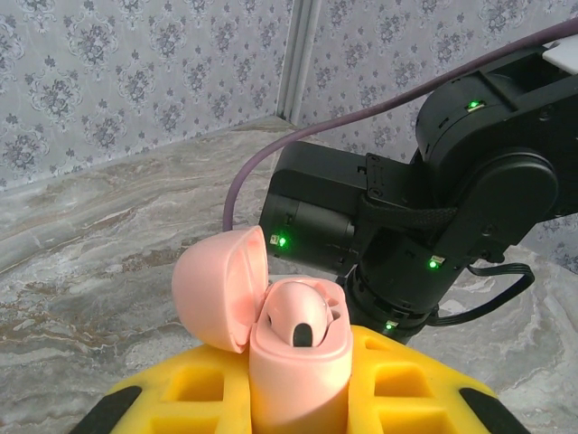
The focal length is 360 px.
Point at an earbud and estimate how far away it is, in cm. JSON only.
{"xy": [298, 312], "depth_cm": 5.9}
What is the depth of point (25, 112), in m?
0.44
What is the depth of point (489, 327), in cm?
42.3
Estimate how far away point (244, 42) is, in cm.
65.9
